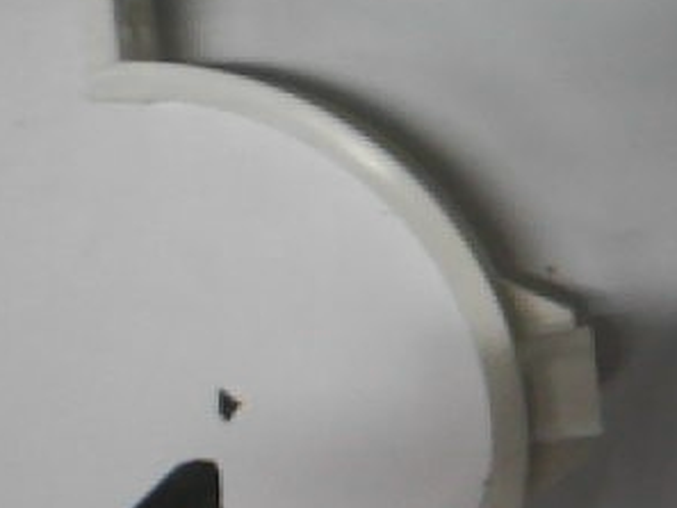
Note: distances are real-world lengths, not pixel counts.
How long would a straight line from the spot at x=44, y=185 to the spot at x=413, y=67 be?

About 2.7in.

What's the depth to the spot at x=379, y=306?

7.8in or so.

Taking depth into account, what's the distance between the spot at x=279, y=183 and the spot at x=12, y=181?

Roughly 1.9in in a straight line.

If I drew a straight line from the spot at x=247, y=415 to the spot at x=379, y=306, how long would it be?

My estimate is 1.2in.

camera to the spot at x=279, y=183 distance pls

Roughly 7.8in from the viewpoint.

